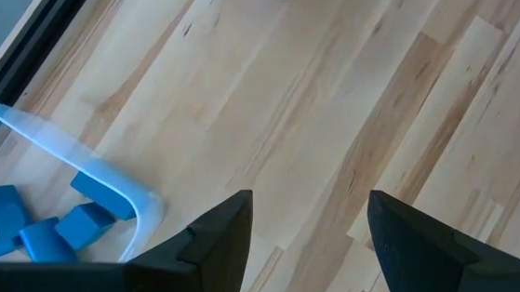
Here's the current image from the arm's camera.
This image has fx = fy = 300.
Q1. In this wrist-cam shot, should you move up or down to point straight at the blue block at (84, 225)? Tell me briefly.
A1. Down, toward the blue block at (84, 225).

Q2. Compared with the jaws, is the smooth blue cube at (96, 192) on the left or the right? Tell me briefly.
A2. Pretty sure it's left.

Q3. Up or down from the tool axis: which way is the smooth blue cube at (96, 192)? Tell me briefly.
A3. Move the gripper down.

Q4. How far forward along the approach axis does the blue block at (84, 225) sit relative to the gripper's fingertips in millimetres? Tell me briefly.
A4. Roughly 135 mm ahead of the tips.

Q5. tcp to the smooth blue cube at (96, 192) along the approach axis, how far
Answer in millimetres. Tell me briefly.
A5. 152 mm along the approach axis.

